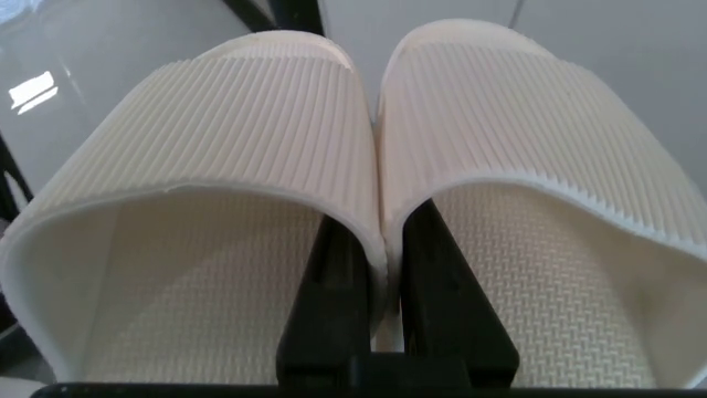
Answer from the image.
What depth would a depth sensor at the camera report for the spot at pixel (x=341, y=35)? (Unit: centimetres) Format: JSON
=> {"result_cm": 43.1}
